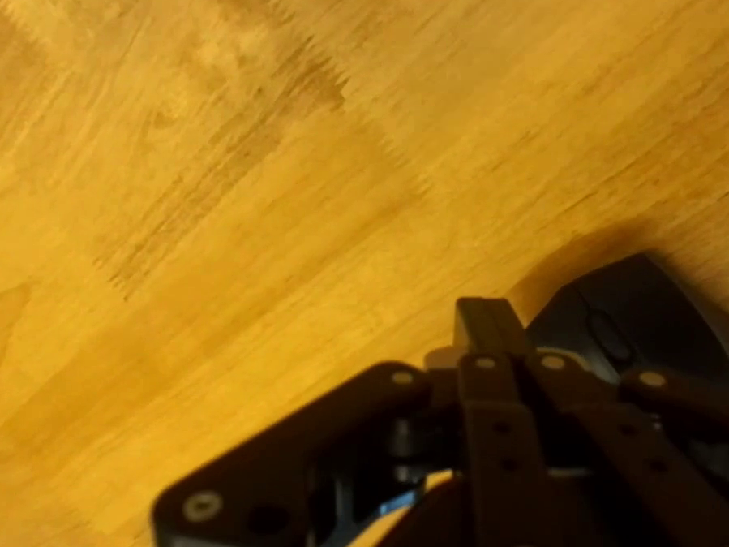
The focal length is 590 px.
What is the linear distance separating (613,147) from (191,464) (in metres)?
0.235

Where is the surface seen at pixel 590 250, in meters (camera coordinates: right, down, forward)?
(0.084, -0.009, 0.219)

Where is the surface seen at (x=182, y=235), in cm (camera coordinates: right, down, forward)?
(-7.6, -1.6, 25.0)

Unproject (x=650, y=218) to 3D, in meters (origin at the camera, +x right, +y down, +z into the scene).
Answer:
(0.102, -0.020, 0.211)

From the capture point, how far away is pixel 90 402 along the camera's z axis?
0.954 ft

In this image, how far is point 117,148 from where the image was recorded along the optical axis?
0.243 meters

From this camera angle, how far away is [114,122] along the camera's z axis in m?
0.239

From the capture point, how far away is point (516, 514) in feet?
0.248

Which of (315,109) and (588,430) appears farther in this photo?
(315,109)

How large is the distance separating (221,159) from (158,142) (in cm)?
2.7

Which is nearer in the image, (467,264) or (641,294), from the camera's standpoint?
(641,294)

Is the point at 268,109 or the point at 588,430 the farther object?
the point at 268,109

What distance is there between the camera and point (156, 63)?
8.97 inches

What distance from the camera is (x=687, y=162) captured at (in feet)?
0.665

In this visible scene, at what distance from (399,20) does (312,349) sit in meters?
0.135

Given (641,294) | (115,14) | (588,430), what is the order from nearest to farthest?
(588,430) < (641,294) < (115,14)

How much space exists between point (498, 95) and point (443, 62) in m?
0.023

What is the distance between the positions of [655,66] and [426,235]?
9.6 centimetres

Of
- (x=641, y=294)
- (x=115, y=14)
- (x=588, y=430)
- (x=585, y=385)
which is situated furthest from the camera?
(x=115, y=14)

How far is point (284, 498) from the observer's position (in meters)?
0.089

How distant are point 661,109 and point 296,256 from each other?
0.472ft

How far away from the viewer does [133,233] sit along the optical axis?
255mm

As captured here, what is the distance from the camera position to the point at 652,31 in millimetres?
191
